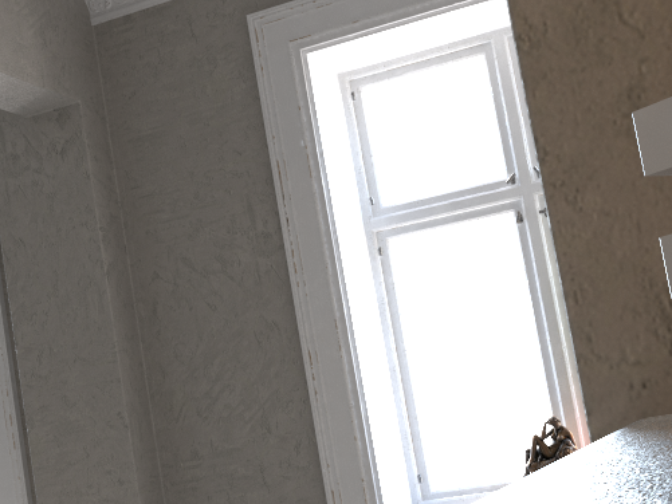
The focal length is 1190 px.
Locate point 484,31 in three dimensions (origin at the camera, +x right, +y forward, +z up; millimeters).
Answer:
(585, 4785, 870)

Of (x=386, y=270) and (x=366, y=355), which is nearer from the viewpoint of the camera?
(x=366, y=355)

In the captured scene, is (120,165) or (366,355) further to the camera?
(120,165)

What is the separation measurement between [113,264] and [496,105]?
5.44 ft

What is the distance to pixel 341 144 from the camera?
15.9 ft

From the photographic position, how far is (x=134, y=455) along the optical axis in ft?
15.0

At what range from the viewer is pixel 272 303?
462 cm

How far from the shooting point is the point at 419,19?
452 cm

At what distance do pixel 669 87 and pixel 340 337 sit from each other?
11.9 feet

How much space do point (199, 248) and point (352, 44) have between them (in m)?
1.00

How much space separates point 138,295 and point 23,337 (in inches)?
19.5

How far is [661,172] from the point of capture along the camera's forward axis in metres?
0.51

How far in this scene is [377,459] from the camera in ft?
14.6

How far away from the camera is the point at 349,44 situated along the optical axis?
464 cm

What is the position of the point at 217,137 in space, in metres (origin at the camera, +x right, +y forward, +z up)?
(-0.47, 4.76, 0.46)

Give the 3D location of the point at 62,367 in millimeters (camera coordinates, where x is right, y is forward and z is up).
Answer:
(-1095, 4684, -463)

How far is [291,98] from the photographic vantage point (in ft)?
15.2

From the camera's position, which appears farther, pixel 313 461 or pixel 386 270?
pixel 386 270

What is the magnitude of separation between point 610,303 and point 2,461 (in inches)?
175

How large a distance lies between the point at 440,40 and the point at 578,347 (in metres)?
4.03

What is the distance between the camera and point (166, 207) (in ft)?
15.8
